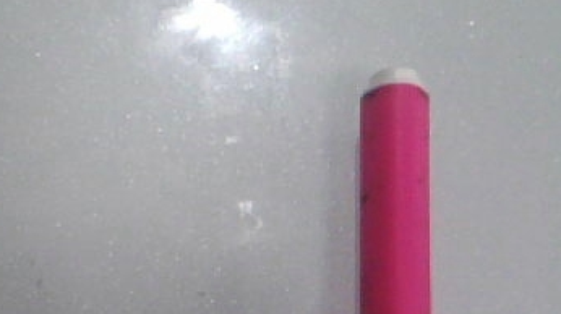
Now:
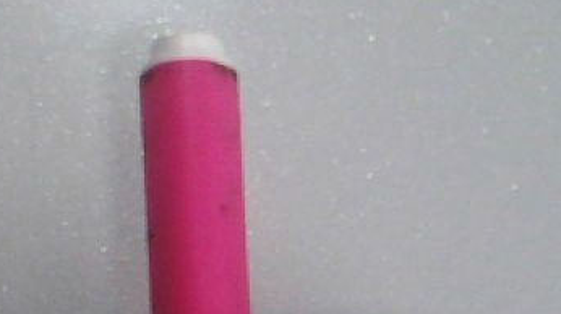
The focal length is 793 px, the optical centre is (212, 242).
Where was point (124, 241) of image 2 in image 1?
[329, 213]
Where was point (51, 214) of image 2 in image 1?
[280, 191]
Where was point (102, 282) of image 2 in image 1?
[313, 239]
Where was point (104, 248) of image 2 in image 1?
[315, 216]
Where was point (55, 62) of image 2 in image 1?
[290, 92]
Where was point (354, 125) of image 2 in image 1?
[493, 148]
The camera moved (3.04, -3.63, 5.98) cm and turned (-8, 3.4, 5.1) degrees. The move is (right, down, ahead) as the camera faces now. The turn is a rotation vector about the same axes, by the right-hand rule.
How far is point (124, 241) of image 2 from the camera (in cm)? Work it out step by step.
In image 1: (329, 213)
Lens distortion: small
Without the rotation = (329, 213) rotated by (8, -3.4, -5.1) degrees = (275, 93)
Parallax in x = 275 - 124 = 151 px
Pixels from centre = 275 - 212 = 63 px
Depth = (focal length · move right - pixels from centre · move ahead) / parallax = (793 · 3.04 - 63 · 5.98) / 151 = (2410.72 - 376.74) / 151 = 2033.98 / 151 = 13.5 cm
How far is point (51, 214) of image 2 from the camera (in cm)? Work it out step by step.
In image 1: (280, 191)
Lens distortion: small
Without the rotation = (280, 191) rotated by (8, -3.4, -5.1) degrees = (224, 75)
Parallax in x = 224 - 51 = 173 px
Pixels from centre = 224 - 212 = 12 px
Depth = (focal length · move right - pixels from centre · move ahead) / parallax = (793 · 3.04 - 12 · 5.98) / 173 = (2410.72 - 71.76) / 173 = 2338.96 / 173 = 13.5 cm
